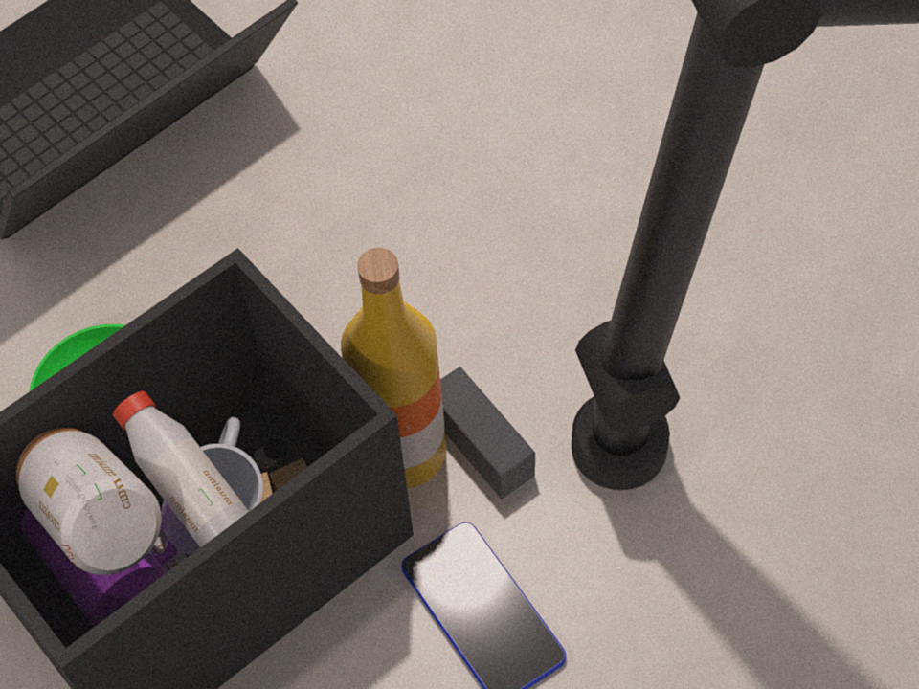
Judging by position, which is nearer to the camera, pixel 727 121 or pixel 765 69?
pixel 727 121

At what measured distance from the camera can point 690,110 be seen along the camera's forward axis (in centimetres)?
107.6

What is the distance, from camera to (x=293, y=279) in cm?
159.7

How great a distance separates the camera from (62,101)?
66.84 inches

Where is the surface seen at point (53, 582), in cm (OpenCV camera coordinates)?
(-34.5, 20.2, 144.9)

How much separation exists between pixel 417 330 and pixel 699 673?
369mm

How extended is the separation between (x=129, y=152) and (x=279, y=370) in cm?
35.1

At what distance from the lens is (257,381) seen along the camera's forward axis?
1502 millimetres

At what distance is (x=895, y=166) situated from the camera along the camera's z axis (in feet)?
5.38

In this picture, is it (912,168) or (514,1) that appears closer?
(912,168)

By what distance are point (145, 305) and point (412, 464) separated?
1.050ft

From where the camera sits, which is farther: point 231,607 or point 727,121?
point 231,607

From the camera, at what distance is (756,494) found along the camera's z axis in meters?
1.47

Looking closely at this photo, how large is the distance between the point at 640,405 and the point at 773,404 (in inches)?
8.19

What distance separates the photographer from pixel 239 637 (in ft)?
4.46

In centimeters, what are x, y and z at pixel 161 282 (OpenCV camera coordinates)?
(-28.0, -5.8, 160.1)

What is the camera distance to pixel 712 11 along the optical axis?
3.240ft
